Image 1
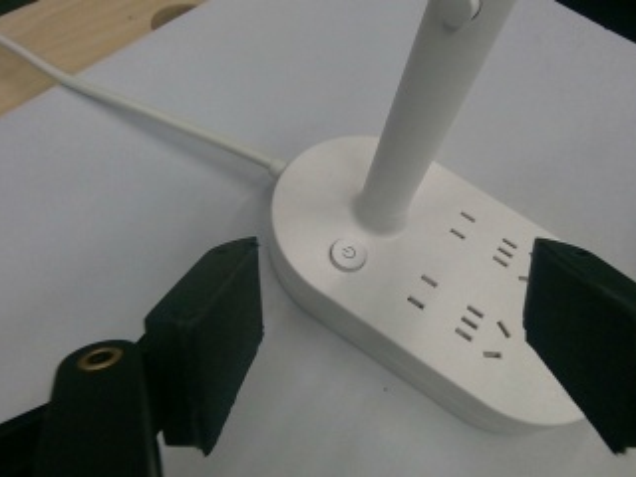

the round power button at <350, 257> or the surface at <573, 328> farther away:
round power button at <350, 257>
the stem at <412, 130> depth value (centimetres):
14.4
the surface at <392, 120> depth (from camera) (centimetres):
14.7
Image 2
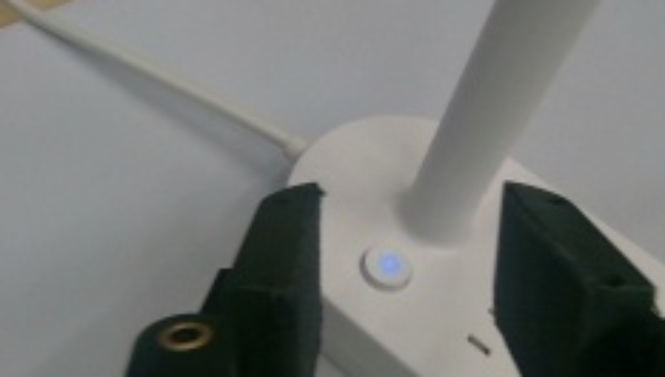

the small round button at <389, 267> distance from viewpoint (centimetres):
19.1
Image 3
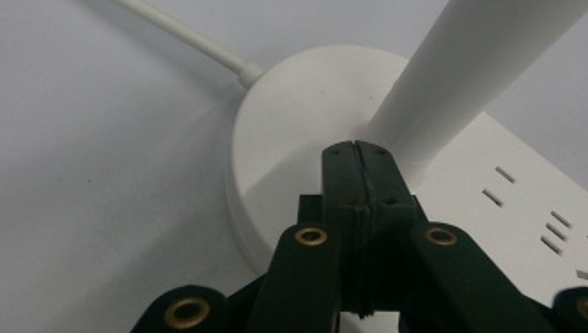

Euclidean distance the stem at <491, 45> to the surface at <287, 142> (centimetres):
6.7
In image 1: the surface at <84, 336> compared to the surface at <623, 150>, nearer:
surface at <84, 336>
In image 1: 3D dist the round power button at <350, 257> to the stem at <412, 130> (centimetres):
6.5
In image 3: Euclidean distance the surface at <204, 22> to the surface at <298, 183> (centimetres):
10.5
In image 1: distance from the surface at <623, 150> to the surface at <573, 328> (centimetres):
28.3
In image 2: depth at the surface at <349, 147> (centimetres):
22.3
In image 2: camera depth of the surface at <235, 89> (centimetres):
27.6
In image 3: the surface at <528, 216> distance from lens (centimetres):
12.8
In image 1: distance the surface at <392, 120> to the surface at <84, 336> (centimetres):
15.7
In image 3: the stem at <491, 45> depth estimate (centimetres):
7.2
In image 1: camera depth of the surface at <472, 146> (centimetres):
27.5
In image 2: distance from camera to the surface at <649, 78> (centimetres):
34.0
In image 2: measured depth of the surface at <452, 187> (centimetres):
18.3
